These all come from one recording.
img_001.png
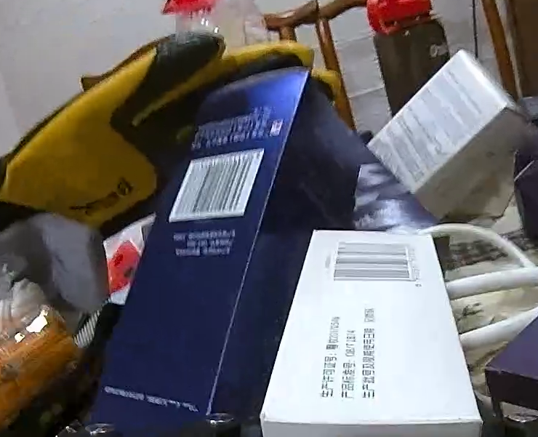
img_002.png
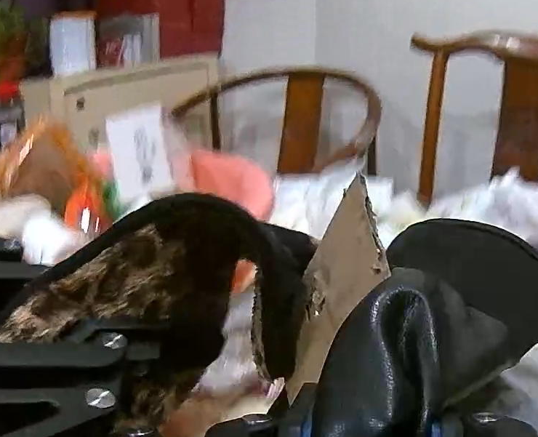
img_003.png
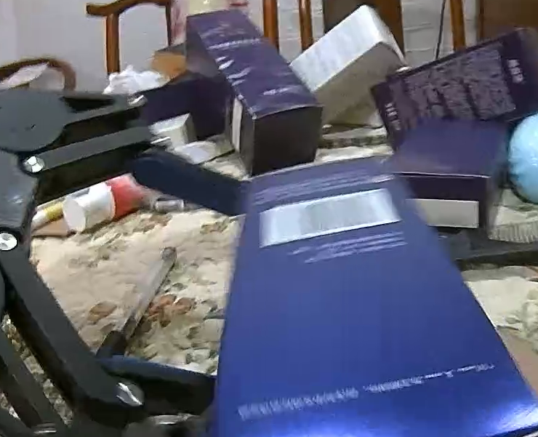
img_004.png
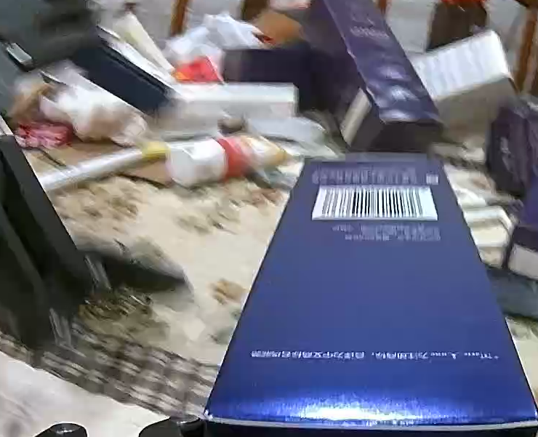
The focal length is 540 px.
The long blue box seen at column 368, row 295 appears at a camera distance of 4.4 inches.
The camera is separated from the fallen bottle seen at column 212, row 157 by 13.8 inches.
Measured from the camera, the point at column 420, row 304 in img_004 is 4.1 inches away.
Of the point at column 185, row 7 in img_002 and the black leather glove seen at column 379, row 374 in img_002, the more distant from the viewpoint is the point at column 185, row 7 in img_002.
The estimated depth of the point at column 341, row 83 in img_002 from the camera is 60.4 inches.
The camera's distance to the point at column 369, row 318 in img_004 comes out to 4.1 inches.
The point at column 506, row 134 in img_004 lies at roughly 15.2 inches from the camera.
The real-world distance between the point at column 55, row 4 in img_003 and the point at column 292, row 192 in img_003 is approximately 64.7 inches.
